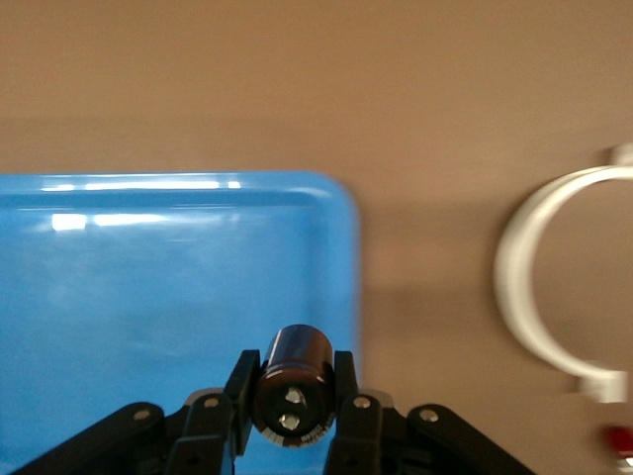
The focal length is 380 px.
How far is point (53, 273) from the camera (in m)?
0.29
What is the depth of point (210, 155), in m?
0.29
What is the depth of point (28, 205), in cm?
28.4
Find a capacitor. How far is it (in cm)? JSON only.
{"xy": [295, 381], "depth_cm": 12.5}
